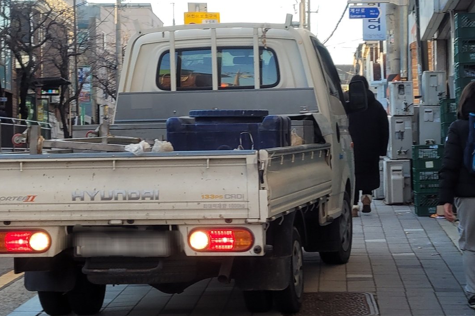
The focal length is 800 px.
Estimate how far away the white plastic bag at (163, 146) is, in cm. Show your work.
Edges: (151, 147), (173, 149)
Actual size ≈ 16.0 cm
Apparent size = sqrt((173 - 151)^2 + (149 - 147)^2) = 22 px
Depth = focal length * actual size / apparent size = 800 * 16.0 / 22 = 581.8 cm
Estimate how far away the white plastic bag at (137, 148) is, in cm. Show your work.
Edges: (125, 151), (150, 144)
Actual size ≈ 17.8 cm
Apparent size = sqrt((150 - 125)^2 + (151 - 144)^2) = 26 px
Depth = focal length * actual size / apparent size = 800 * 17.8 / 26 = 547.7 cm
